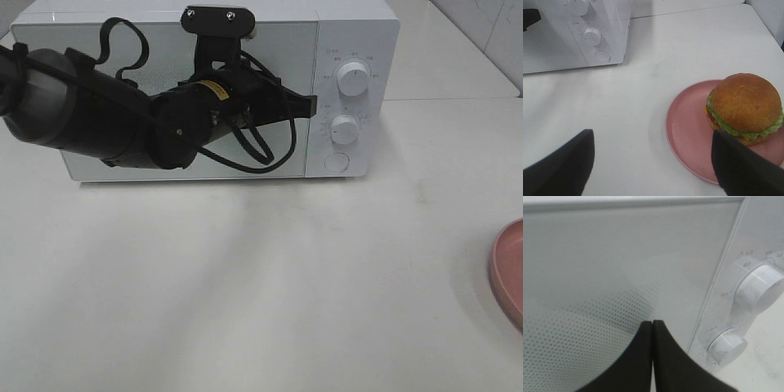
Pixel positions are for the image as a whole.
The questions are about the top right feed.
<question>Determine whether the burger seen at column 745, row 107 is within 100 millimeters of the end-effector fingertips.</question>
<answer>no</answer>
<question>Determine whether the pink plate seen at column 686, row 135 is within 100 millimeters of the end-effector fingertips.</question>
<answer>no</answer>
